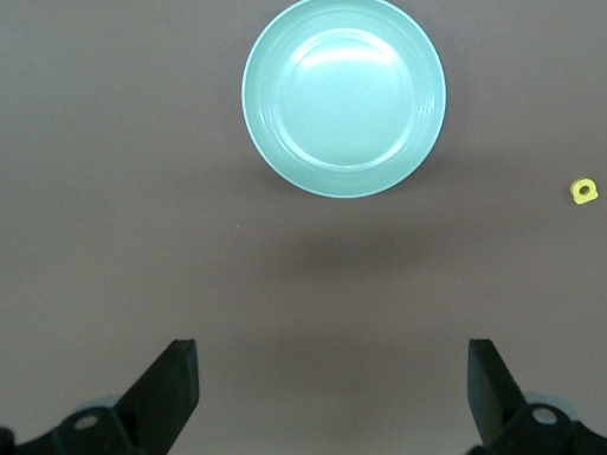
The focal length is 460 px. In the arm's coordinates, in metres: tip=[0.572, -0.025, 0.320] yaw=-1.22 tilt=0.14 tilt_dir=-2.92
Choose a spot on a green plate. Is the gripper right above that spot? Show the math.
Green plate: pixel (344, 94)
Going straight down, the gripper lands at: (358, 166)
Offset right in the picture: about -0.012 m
Offset up in the picture: about 0.072 m
Picture right, in the arm's axes = (cos(yaw), sin(yaw)) = (cos(-1.22), sin(-1.22)) = (0.344, -0.939)
Picture up, in the arm's axes = (-sin(yaw), cos(yaw)) = (0.939, 0.344)
Move = offset right * picture right + offset up * picture up = -0.012 * (0.344, -0.939) + 0.072 * (0.939, 0.344) = (0.063, 0.036) m
Target = tip + move = (0.572, -0.025) + (0.063, 0.036) = (0.635, 0.011) m
Length of the move = sqrt(0.063^2 + 0.036^2) = 0.073 m
Lined up (within 0.02 m)? 0.073 >= 0.02, so no
